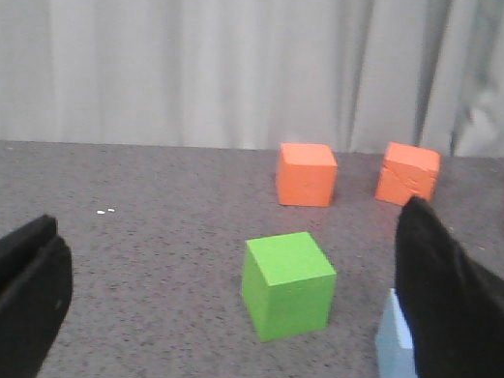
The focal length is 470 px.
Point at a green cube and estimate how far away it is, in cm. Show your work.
Position in the image: (288, 276)
Endpoints: (282, 235), (296, 333)
Apparent span = √((296 - 282)² + (333 - 235)²) = 99 px
Physical span ≈ 8.3 cm
Distance = focal length · physical span / apparent span = 470 · 8.3 / 99 = 39.4 cm
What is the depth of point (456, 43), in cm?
66.4
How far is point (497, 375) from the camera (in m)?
0.070
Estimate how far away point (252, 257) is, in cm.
41.1
